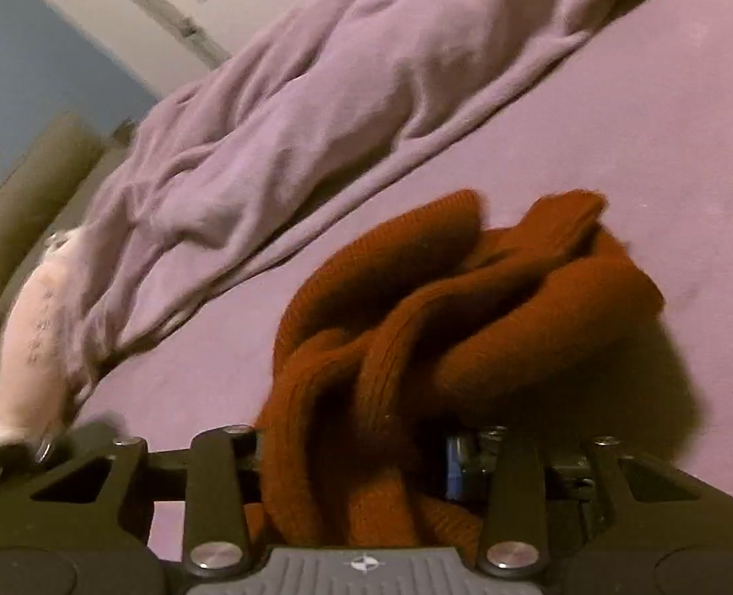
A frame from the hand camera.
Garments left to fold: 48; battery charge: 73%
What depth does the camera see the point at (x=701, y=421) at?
14.3 centimetres
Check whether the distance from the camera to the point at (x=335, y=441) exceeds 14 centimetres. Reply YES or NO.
NO
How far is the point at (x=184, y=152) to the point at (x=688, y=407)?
78.7 centimetres
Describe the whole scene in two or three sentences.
A rust-orange ribbed knit item is bunched up between the dark jaws of a gripper, above a flat surface covered in pinkish-purple fabric. A rumpled blanket of a similar colour lies behind it. At the left there are a pale pinkish object and some olive-toned shapes, with a blue-grey area beyond.
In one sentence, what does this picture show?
It shows a gripper's view of a crumpled orange knit item on a bed-like surface with mauve covers.
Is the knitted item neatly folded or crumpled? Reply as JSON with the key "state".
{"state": "crumpled"}
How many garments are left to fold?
There are 48 garments left to fold.
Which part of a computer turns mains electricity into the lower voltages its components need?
The power supply unit
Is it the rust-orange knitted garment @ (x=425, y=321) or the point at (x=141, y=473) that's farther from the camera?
the rust-orange knitted garment @ (x=425, y=321)
